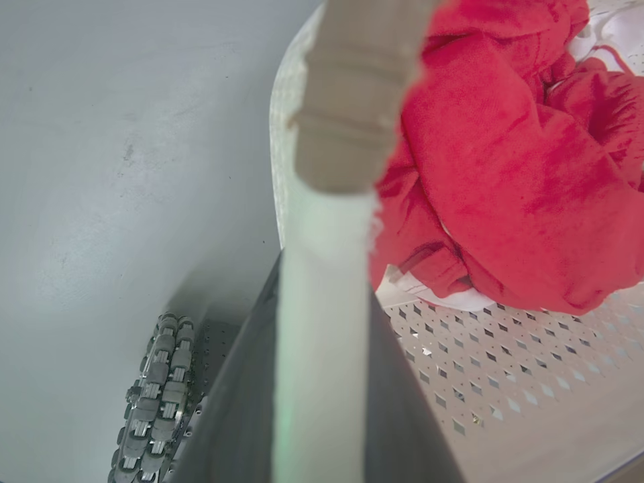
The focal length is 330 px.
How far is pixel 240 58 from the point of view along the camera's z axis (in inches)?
14.44

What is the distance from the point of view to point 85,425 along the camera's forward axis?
47.6 centimetres

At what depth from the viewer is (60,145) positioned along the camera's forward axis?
36.0 centimetres

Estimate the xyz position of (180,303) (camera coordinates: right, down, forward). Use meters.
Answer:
(-0.197, 0.087, 0.462)

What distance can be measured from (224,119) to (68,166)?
186 mm

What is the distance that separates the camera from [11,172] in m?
0.357

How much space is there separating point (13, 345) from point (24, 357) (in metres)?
0.021

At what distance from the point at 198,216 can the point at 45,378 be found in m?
0.305

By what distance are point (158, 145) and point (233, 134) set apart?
8.8cm

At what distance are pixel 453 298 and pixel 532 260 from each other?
0.061 metres

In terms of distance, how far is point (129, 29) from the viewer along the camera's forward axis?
341 millimetres

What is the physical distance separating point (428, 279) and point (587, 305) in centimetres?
10.2

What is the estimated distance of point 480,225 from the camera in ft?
0.670

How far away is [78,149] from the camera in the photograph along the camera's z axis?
36.6 cm

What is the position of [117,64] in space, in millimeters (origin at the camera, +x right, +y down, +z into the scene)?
(-225, -195, 349)

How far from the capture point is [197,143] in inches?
15.50

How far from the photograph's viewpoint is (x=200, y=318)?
1.558 ft

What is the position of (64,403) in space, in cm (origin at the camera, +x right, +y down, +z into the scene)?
(-36.3, 22.9, 45.7)
